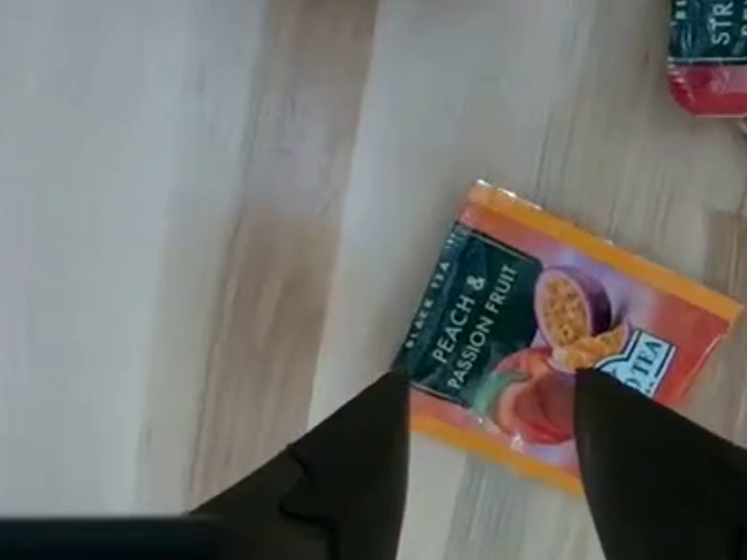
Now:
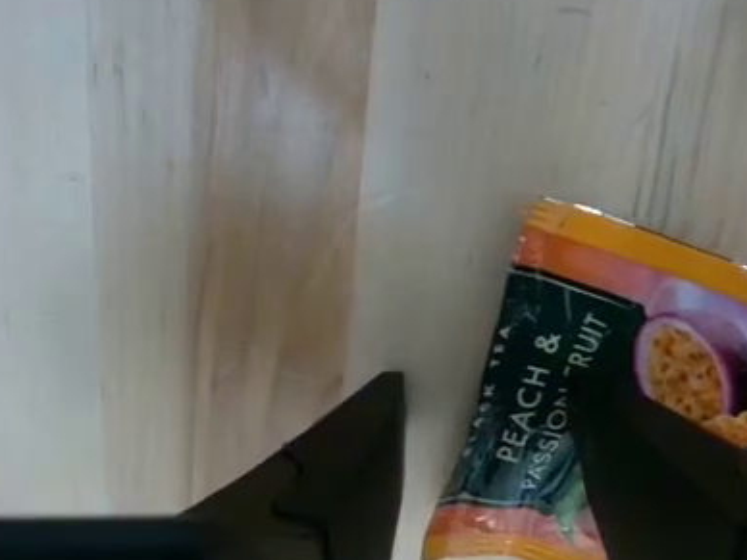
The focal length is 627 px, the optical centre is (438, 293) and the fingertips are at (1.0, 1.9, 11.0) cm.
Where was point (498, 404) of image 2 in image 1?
[435, 317]
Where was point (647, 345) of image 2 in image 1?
[542, 288]
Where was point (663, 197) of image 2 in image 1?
[546, 196]
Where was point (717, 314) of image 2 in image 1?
[585, 269]
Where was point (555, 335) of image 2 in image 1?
[481, 278]
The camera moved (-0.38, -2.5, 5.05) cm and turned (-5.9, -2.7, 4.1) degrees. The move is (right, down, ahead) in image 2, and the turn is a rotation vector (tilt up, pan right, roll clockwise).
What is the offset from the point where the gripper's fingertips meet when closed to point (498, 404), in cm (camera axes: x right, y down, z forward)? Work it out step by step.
In image 1: (435, 317)
Lens distortion: small
Without the rotation = (435, 317) rotated by (5.9, 2.7, -4.1) degrees = (464, 251)
Disparity in y = 251 - 404 = -153 px
Pixels from centre = 251 - 293 = -42 px
Depth = (focal length · move down - pixels from centre · move ahead) / disparity = (627 · (-2.5) - (-42) · 5.05) / (-153) = (-1567.5 - (-212.1)) / (-153) = -1355.4 / (-153) = 8.9 cm
Right of the camera = (x - centre x) · depth / focal length = (498 - 438) · 8.9 / 627 = 0.9 cm
Down from the camera = (y - centre y) · depth / focal length = (404 - 293) · 8.9 / 627 = 1.6 cm
Offset = (right, down, depth) - fingertips = (0.9, 1.6, 8.9) - (1.0, 1.9, 11.0) = (-0.1, -0.3, -2.1) cm
Would the fingertips close on that exact spot? maybe
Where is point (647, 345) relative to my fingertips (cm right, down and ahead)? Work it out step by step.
In image 1: (542, 288)
Lens distortion: small
Without the rotation = (542, 288) rotated by (5.9, 2.7, -4.1) degrees = (570, 214)
Disparity in y = 214 - 345 = -131 px
Pixels from centre = 214 - 293 = -79 px
Depth = (focal length · move down - pixels from centre · move ahead) / disparity = (627 · (-2.5) - (-79) · 5.05) / (-131) = (-1567.5 - (-398.95)) / (-131) = -1168.55 / (-131) = 8.9 cm
Right of the camera = (x - centre x) · depth / focal length = (647 - 438) · 8.9 / 627 = 3.0 cm
Down from the camera = (y - centre y) · depth / focal length = (345 - 293) · 8.9 / 627 = 0.7 cm
Offset = (right, down, depth) - fingertips = (3.0, 0.7, 8.9) - (1.0, 1.9, 11.0) = (2.0, -1.2, -2.1) cm
Would the fingertips close on that exact spot? maybe
